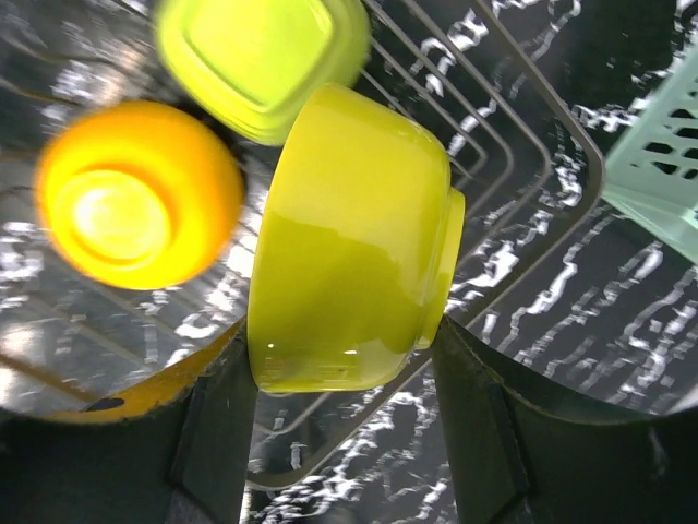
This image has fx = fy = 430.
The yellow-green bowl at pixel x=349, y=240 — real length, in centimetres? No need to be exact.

9 centimetres

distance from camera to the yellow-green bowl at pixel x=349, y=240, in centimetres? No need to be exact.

11 centimetres

